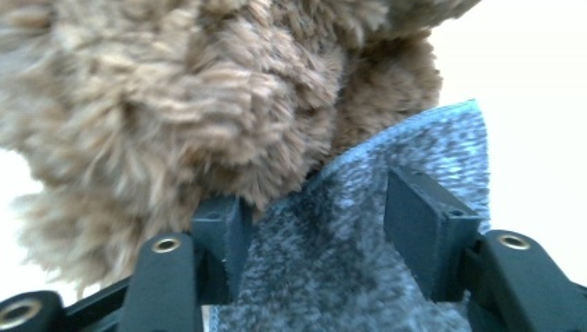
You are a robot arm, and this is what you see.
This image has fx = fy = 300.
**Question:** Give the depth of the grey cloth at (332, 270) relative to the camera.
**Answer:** About 0.115 m

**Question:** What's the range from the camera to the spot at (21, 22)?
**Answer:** About 0.072 m

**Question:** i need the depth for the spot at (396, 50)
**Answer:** About 0.145 m

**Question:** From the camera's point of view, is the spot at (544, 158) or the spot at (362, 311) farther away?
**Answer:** The spot at (544, 158)

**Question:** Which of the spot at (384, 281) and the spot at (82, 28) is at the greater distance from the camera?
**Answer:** The spot at (384, 281)

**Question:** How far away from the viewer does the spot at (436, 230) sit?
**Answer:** About 0.072 m

